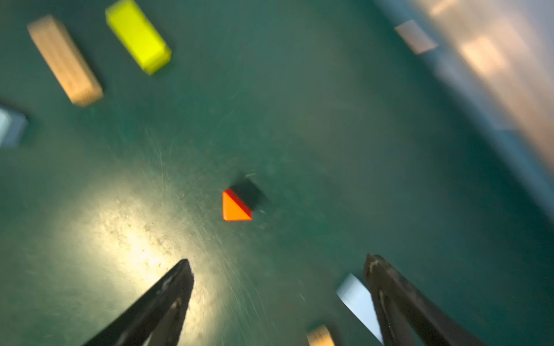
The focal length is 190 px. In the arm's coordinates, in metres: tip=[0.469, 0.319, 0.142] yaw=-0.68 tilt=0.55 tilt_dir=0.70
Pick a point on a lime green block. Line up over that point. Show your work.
Lime green block: pixel (135, 31)
Where the gripper would land: (266, 224)
Error right in the image ≈ -0.139 m
Error up in the image ≈ 0.187 m
Image right, in the arm's axes = (cos(yaw), sin(yaw)) = (cos(-0.68), sin(-0.68)) = (0.778, -0.629)
Image up, in the arm's axes = (-sin(yaw), cos(yaw)) = (0.629, 0.778)
Move = error right × image right + error up × image up = -0.139 × (0.778, -0.629) + 0.187 × (0.629, 0.778) = (0.009, 0.233) m
New position = tip + move = (0.469, 0.319) + (0.009, 0.233) = (0.478, 0.552) m
Length of the move = √(0.009² + 0.233²) = 0.233 m
Lined up already (within 0.02 m)? 0.233 ≥ 0.02, so no
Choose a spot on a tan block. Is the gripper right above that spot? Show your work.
Tan block: pixel (62, 55)
Where the gripper would land: (266, 224)
Error right in the image ≈ -0.218 m
Error up in the image ≈ 0.167 m
Image right, in the arm's axes = (cos(yaw), sin(yaw)) = (cos(-0.68), sin(-0.68)) = (0.778, -0.629)
Image up, in the arm's axes = (-sin(yaw), cos(yaw)) = (0.629, 0.778)
Move = error right × image right + error up × image up = -0.218 × (0.778, -0.629) + 0.167 × (0.629, 0.778) = (-0.065, 0.267) m
New position = tip + move = (0.469, 0.319) + (-0.065, 0.267) = (0.404, 0.586) m
Length of the move = √((-0.065)² + 0.267²) = 0.275 m
Lined up (within 0.02 m)? 0.275 ≥ 0.02, so no
